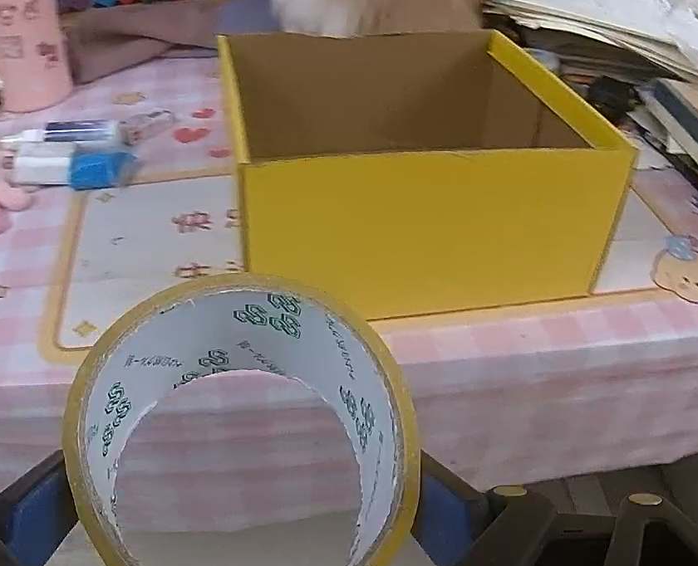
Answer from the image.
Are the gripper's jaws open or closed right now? Open, around the tape roll.
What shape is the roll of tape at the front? It is a round ring with a hollow center.
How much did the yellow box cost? The photo can't tell me what the box cost.
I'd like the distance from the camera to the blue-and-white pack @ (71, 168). 0.487 meters
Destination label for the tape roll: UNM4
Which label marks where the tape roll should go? UNM4
